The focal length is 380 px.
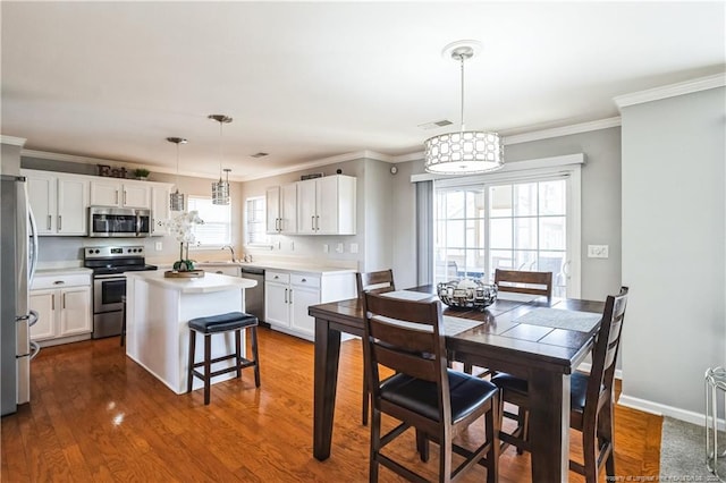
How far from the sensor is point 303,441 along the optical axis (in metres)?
2.37

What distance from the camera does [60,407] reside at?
9.20 feet

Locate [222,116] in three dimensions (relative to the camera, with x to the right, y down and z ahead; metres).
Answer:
(-1.23, -1.10, 3.32)

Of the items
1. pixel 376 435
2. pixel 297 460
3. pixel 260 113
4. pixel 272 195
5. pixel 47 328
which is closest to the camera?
pixel 376 435

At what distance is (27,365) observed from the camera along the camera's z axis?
283 cm

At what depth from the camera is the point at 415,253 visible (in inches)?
188

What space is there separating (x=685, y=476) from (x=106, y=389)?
4006mm

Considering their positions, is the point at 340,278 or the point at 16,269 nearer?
the point at 16,269

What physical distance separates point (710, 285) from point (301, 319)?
376 centimetres

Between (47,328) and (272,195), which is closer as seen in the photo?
(47,328)

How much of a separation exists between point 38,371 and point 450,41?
4450mm

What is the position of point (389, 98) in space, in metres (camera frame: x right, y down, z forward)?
(0.20, -1.10, 2.91)

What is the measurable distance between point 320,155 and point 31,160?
3524mm

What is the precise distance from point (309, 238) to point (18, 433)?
364 centimetres

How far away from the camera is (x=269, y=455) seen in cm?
222

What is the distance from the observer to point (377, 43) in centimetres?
207

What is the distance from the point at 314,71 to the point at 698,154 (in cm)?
264

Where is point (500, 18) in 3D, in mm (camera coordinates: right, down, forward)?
(668, -1081, 1840)

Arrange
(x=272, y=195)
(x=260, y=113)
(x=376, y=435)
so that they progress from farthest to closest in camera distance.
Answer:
(x=272, y=195)
(x=260, y=113)
(x=376, y=435)

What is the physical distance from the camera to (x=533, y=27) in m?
1.92

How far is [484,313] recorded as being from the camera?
2.12 m

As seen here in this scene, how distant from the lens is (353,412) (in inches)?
109
